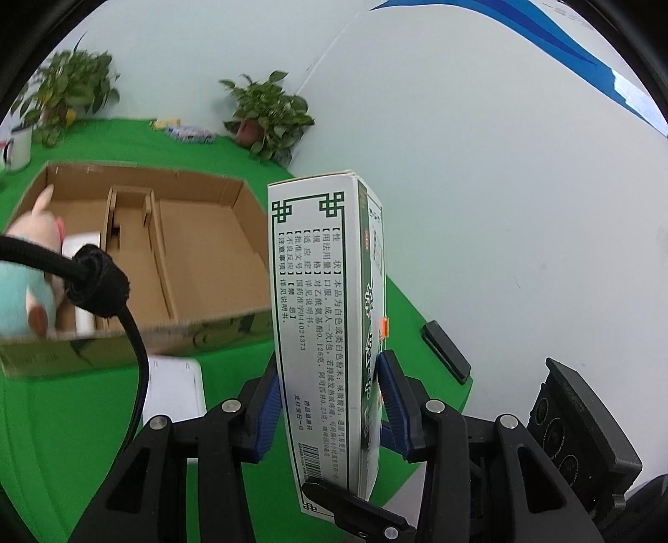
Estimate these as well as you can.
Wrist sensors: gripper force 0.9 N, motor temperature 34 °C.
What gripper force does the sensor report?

0.9 N

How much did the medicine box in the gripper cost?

Can't tell from the photo

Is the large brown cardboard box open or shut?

Open

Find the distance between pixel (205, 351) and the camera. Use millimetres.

Its depth is about 280 mm.

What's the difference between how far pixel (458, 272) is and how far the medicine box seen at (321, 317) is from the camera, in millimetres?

Pixel (458, 272) sits 522 mm further back.

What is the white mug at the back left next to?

A leafy green plant

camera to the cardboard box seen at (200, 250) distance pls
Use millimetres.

The camera is 386 mm from the cardboard box seen at (200, 250).

